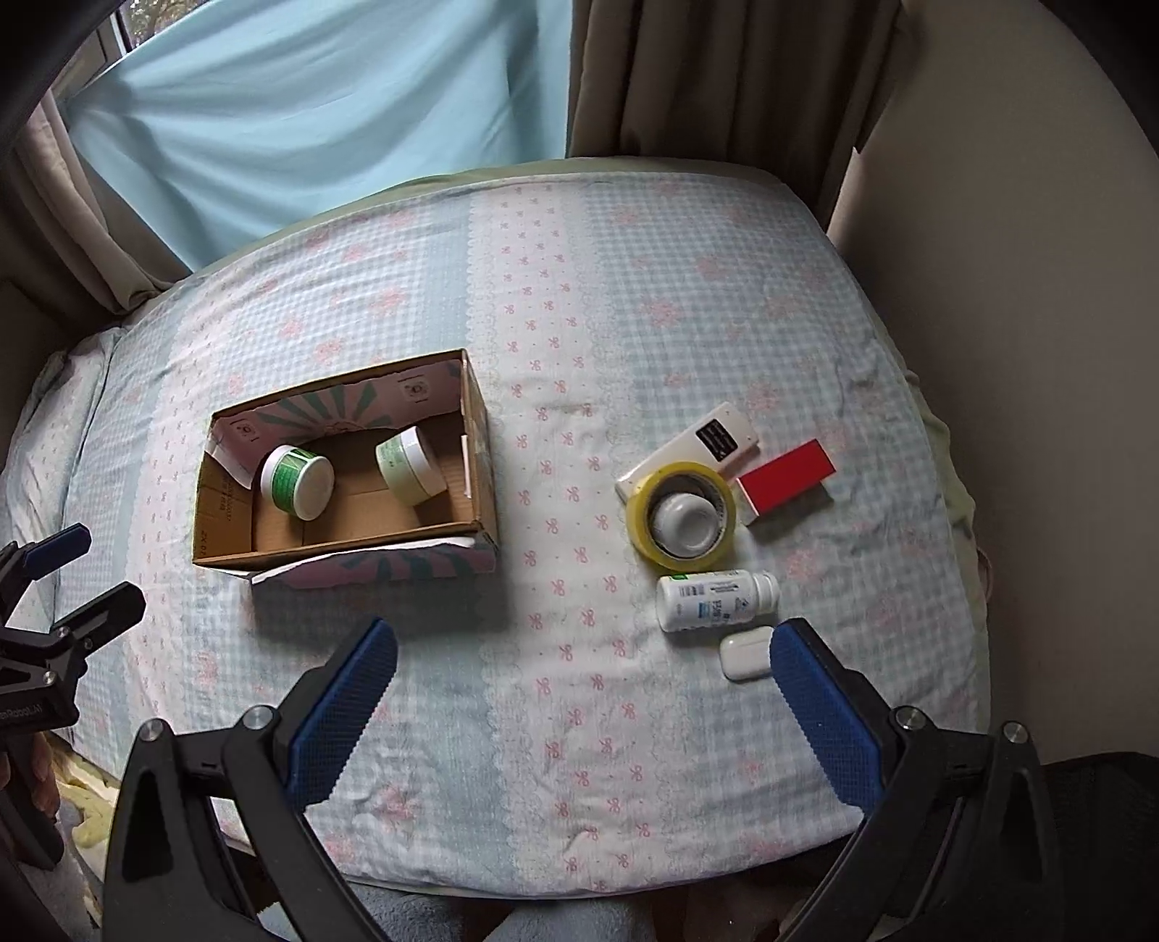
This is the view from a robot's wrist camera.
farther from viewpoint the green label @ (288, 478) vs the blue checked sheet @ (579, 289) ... blue checked sheet
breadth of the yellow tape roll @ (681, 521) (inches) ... 3.8
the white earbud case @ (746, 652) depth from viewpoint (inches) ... 13.9
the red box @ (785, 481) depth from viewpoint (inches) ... 15.2
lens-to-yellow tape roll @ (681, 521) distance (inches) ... 14.9
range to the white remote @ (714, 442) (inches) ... 16.5
